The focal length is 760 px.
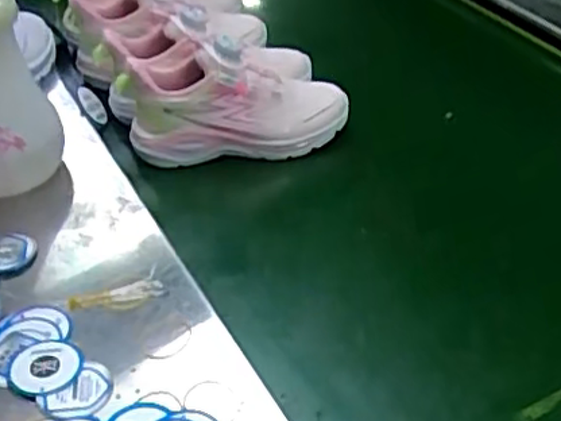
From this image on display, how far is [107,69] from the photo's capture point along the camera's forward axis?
2.637ft

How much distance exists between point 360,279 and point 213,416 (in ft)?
0.659

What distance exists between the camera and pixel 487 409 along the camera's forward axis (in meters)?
0.531

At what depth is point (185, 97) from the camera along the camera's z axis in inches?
27.71

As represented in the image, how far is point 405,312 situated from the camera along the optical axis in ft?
1.990

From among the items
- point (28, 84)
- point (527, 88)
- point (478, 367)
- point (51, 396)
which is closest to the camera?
point (51, 396)

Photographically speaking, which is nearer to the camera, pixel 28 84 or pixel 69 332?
pixel 69 332

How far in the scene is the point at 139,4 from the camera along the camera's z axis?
0.813 meters

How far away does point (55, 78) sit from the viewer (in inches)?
32.23

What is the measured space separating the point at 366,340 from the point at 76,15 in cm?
47.6

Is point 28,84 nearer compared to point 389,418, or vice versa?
point 389,418

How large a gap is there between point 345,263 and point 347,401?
0.156 metres

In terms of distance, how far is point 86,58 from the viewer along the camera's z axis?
2.703 ft

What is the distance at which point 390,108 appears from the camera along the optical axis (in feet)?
2.562

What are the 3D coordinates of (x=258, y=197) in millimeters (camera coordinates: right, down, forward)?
(-21, -12, 748)

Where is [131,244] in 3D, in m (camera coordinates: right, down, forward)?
(-0.118, 0.028, 0.615)

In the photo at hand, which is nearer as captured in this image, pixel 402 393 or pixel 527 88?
pixel 402 393

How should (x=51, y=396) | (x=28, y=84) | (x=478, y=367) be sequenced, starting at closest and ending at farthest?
(x=51, y=396) < (x=478, y=367) < (x=28, y=84)

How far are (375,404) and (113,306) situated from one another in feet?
0.673

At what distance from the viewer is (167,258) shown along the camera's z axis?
602 mm

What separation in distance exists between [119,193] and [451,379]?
1.076 feet

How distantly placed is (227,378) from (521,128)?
44.7 cm

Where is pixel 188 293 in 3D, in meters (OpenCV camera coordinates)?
(-0.070, 0.063, 0.583)
